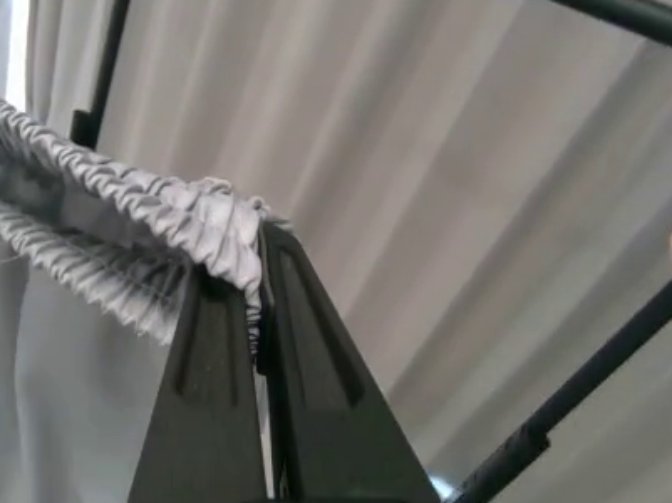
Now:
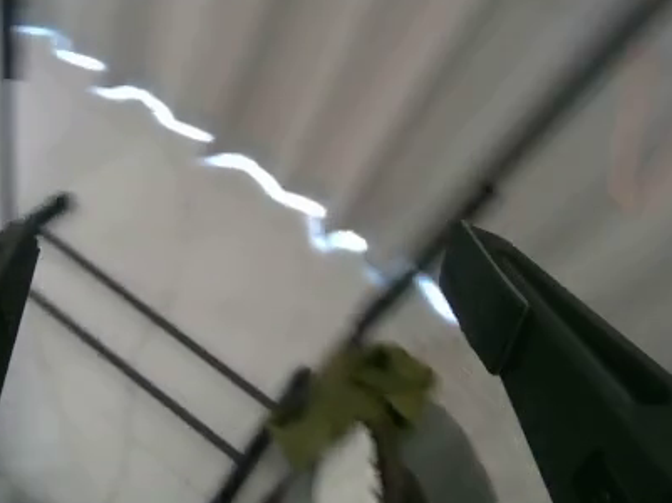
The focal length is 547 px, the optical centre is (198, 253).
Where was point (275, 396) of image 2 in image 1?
out of view
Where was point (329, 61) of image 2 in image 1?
[354, 266]
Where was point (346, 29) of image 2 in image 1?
[371, 239]
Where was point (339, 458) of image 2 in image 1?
out of view
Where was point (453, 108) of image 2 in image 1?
[477, 322]
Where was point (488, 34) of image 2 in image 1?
[509, 257]
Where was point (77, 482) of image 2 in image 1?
out of view
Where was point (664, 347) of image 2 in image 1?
out of view
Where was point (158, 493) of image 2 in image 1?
out of view
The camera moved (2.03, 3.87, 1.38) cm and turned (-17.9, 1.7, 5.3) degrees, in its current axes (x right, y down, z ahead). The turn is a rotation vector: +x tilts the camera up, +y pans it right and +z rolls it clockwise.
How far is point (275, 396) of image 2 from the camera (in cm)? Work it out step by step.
Same point in image 1: out of view, so can't triangulate
Estimated depth ≈ 122.7 cm
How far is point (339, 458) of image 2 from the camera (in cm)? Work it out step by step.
Same point in image 1: out of view, so can't triangulate
Estimated depth ≈ 72.3 cm
